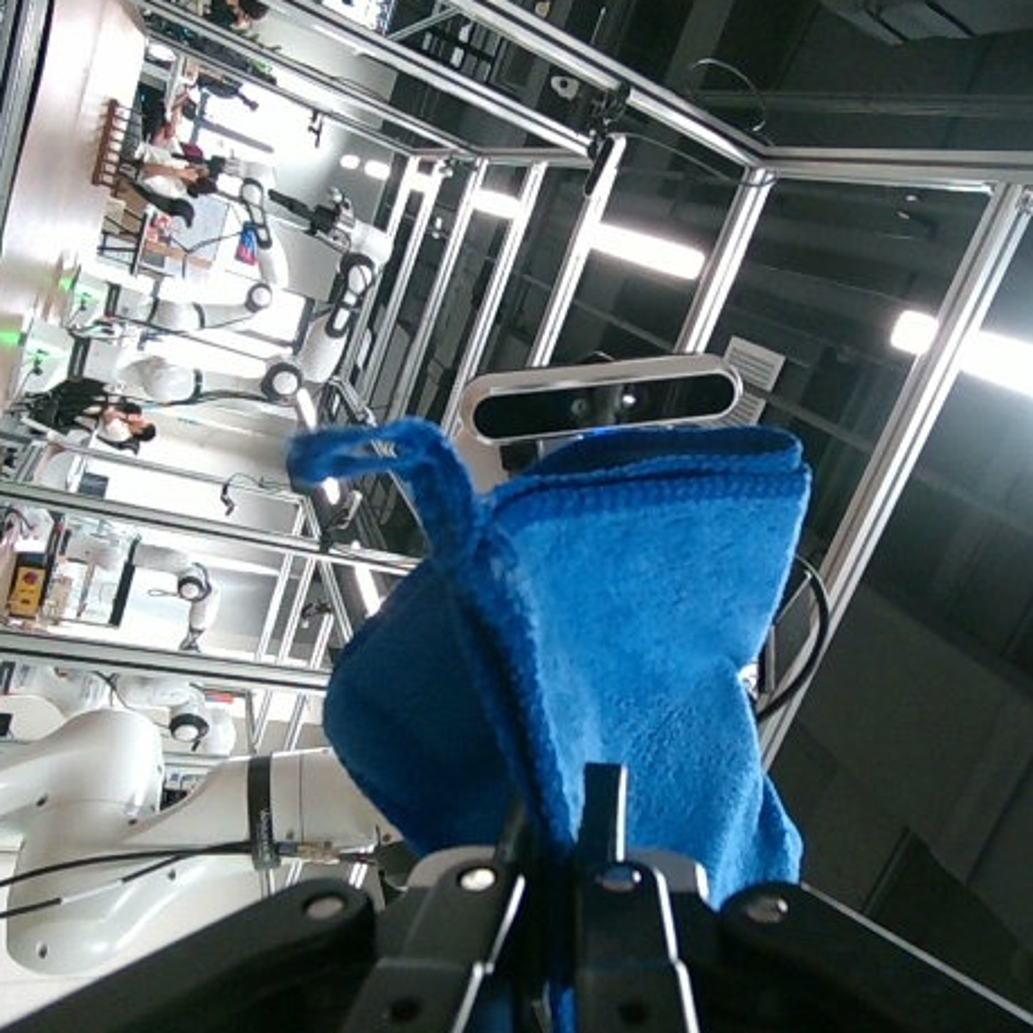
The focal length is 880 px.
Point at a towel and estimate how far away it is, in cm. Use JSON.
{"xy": [579, 647], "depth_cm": 15.2}
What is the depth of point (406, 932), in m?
0.108
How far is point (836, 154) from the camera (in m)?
1.369
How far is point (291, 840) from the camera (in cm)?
82.2
